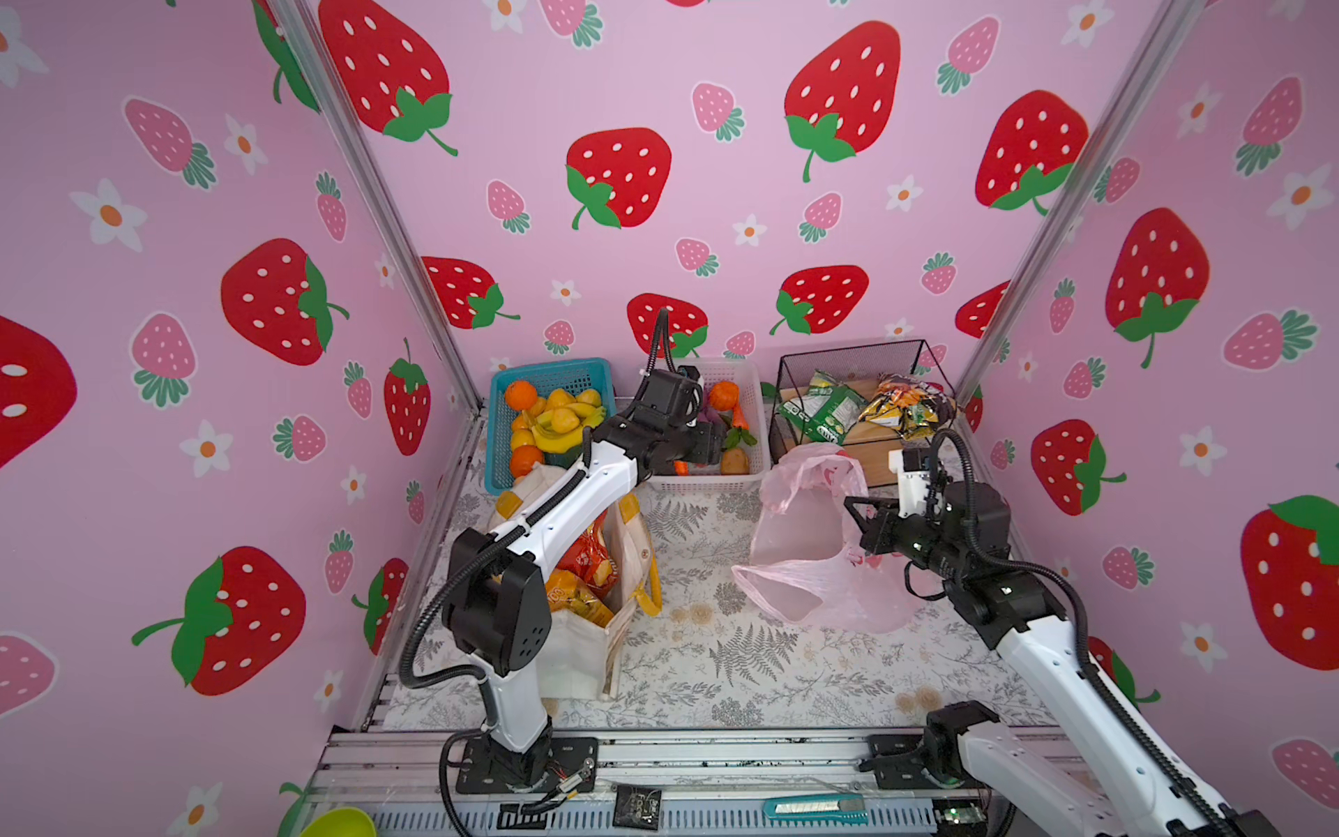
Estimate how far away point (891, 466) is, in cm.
68.8
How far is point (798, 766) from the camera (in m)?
0.767
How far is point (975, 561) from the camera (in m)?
0.569
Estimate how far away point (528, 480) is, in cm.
82.6
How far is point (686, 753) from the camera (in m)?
0.775
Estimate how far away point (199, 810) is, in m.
0.577
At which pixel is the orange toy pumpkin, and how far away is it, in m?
(724, 395), 1.170 m
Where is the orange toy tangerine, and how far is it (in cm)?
(522, 395), 114.9 cm
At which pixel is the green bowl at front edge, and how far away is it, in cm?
(341, 817), 67.3 cm
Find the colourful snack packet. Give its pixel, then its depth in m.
(914, 408), 0.924 m
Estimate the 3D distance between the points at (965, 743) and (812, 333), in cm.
80.9
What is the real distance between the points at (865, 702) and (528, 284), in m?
0.991
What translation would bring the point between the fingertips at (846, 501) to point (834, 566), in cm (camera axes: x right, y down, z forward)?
-3.2, 8.8, -4.9
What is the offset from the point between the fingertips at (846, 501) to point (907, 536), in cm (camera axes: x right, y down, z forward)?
4.5, 3.5, -11.1
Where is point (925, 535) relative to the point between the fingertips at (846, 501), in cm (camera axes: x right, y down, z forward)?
6.1, 3.0, -12.5
